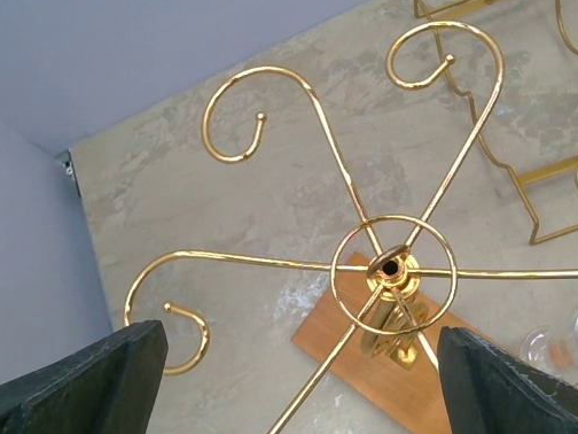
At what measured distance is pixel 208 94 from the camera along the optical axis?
0.686 metres

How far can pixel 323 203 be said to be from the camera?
1.923ft

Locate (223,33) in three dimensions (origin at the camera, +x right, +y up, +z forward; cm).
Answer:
(-8.3, 23.4, 64.7)

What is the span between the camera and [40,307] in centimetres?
54.0

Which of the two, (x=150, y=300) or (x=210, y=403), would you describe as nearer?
(x=210, y=403)

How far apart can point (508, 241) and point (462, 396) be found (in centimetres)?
44.8

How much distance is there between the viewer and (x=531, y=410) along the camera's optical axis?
7.8 centimetres

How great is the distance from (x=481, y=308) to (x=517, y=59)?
31.5 cm

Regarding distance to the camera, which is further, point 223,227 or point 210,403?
point 223,227

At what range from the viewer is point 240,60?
69.2cm

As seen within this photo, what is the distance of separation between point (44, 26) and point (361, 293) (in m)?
0.449

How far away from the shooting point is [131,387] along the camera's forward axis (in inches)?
4.77

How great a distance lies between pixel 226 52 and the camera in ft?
2.205

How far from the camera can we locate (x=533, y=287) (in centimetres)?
49.4

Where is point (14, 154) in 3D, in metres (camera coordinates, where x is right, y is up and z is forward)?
(-0.339, 0.077, 0.634)

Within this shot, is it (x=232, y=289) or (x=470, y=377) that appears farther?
(x=232, y=289)

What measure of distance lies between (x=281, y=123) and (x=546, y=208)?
1.095ft

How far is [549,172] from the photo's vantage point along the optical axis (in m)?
0.490

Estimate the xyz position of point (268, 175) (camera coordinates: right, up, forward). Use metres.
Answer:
(-0.024, 0.051, 0.618)

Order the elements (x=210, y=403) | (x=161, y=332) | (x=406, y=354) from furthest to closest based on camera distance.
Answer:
1. (x=210, y=403)
2. (x=406, y=354)
3. (x=161, y=332)

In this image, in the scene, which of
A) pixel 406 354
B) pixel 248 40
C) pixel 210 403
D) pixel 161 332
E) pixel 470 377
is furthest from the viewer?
pixel 248 40

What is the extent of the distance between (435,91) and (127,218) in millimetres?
420

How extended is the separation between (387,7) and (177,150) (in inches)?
13.46
